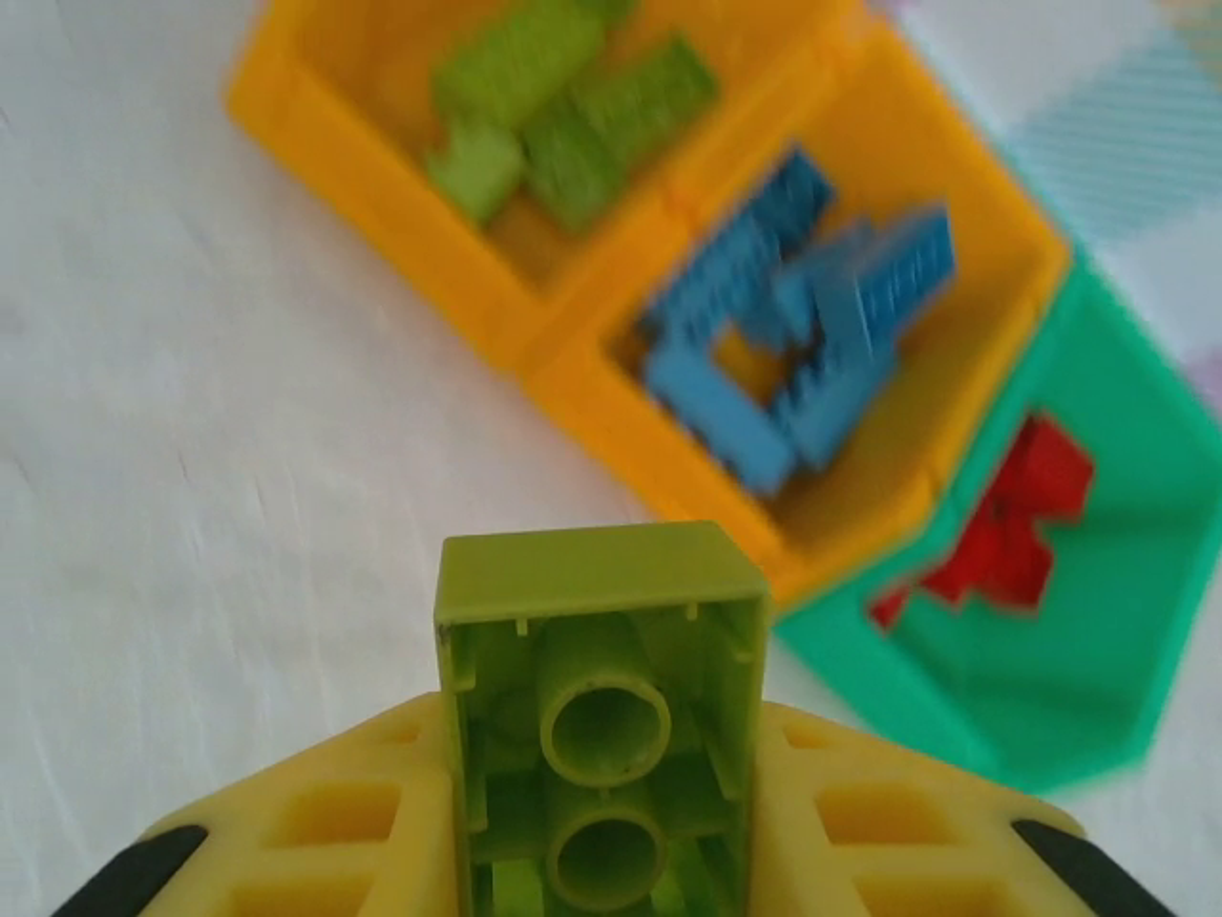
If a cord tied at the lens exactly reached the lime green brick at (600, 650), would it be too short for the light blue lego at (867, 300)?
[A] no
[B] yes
[B] yes

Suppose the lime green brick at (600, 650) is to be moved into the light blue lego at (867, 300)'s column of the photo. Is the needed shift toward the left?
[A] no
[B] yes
[A] no

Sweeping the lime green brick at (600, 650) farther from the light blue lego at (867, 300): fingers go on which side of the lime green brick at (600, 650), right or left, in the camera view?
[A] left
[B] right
[B] right

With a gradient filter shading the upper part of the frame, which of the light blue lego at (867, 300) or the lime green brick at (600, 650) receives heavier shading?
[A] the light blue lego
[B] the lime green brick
[A] the light blue lego

